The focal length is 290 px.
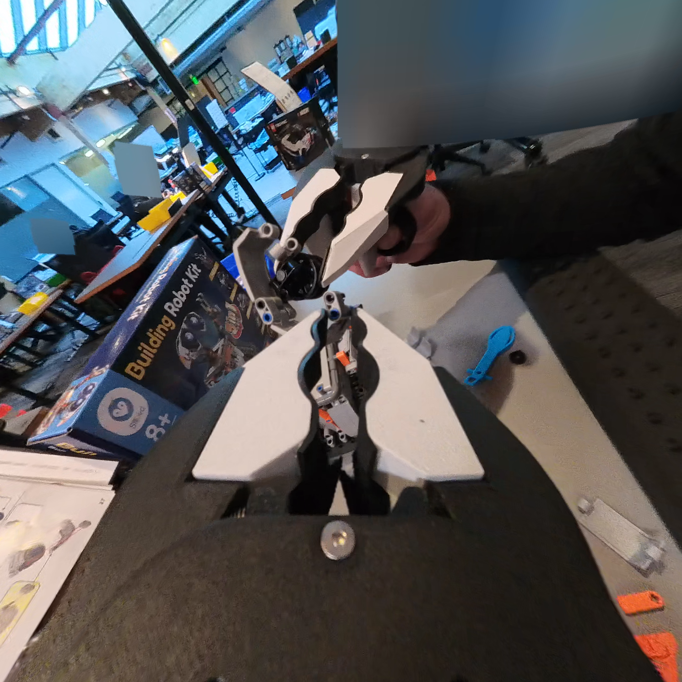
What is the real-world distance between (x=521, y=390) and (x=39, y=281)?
7049mm

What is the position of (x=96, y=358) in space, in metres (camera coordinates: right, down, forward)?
(-0.254, 0.019, 0.298)

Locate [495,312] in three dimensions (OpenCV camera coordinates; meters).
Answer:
(0.202, -0.037, 0.374)

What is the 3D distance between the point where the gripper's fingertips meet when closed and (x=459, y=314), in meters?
0.30

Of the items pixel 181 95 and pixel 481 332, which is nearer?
pixel 481 332

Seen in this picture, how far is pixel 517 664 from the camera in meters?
0.04

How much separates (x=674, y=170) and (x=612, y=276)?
0.10 metres

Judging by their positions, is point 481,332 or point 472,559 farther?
point 481,332

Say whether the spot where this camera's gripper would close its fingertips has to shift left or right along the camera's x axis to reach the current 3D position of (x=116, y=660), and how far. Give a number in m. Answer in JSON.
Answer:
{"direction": "left", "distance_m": 0.030}

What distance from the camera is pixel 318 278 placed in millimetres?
176

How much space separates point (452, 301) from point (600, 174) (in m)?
0.20

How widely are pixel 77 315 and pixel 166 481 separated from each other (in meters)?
6.59

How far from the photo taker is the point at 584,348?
0.28m

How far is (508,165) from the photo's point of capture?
188.6 centimetres

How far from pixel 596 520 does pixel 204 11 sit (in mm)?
7828

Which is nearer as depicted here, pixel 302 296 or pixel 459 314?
pixel 302 296

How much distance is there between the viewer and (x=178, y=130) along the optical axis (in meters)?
2.81

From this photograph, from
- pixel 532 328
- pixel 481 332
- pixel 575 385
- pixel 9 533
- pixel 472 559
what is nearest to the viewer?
pixel 472 559

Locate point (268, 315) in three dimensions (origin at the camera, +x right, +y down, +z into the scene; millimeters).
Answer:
(-40, -14, 156)

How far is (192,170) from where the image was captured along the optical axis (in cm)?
275.4

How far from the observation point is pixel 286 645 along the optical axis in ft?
0.13

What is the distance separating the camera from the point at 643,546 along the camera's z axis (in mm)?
196

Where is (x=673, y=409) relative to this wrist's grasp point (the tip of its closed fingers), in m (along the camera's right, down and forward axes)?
(0.257, 0.069, 0.070)

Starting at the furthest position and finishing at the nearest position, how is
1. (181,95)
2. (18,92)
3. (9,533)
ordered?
(18,92) > (181,95) > (9,533)

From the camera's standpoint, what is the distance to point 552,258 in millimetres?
352

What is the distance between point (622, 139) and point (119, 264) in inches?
109.25

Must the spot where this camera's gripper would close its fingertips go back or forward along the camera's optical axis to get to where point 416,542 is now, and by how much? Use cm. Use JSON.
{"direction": "back", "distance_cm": 10.3}
